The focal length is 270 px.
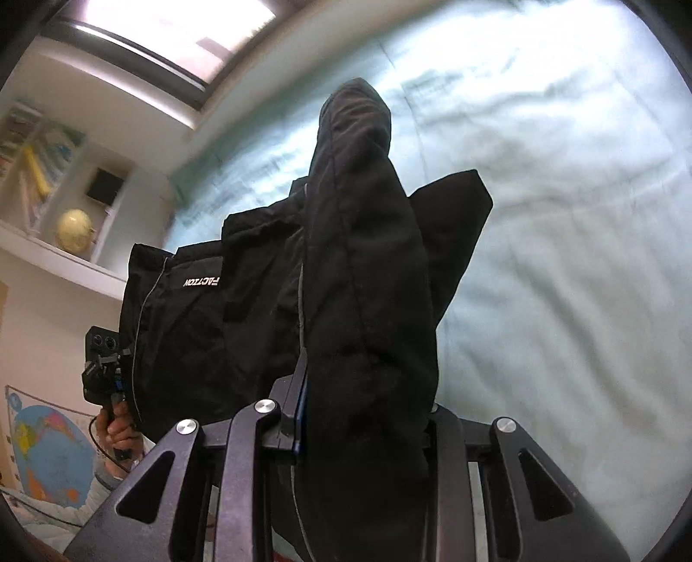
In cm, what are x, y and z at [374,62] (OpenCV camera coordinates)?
(7.2, -55.8, 47.6)

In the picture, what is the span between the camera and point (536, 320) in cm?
19.5

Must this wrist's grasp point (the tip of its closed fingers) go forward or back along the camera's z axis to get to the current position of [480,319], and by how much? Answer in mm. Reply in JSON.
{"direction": "forward", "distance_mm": 100}

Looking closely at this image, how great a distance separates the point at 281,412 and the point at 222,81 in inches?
47.16

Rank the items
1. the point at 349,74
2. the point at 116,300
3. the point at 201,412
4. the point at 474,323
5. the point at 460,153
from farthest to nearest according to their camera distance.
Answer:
the point at 116,300 > the point at 349,74 > the point at 460,153 > the point at 474,323 > the point at 201,412

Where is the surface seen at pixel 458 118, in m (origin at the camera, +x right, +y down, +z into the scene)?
(0.172, -0.260, 0.317)

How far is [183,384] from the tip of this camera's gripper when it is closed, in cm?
16.9

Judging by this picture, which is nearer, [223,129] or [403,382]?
[403,382]

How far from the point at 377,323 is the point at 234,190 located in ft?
2.716

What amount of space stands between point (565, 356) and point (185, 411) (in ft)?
1.139

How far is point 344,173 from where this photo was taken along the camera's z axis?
0.094 metres

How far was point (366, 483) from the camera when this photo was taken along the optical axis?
6.0 centimetres

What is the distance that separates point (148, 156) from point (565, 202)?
5.014ft

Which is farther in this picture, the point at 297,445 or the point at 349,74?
the point at 349,74

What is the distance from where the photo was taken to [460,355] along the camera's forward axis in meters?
0.230

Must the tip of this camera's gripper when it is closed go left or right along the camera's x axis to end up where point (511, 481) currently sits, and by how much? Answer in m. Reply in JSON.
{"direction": "right", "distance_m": 0.037}

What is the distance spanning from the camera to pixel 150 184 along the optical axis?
1113mm

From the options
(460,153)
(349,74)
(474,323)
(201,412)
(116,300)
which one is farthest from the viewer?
(116,300)

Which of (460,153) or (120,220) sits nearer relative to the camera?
(460,153)

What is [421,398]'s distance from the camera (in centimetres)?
7.0

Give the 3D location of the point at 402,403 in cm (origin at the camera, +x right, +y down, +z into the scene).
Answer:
(1.6, 3.1, 6.7)

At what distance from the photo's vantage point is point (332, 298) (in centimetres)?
8.1

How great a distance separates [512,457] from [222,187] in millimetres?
1004

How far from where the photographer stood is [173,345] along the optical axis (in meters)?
0.207

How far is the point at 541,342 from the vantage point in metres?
0.186

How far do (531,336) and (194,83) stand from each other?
1313 mm

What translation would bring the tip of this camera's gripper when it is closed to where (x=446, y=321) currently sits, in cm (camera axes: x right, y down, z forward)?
(10.0, -0.4, 12.2)
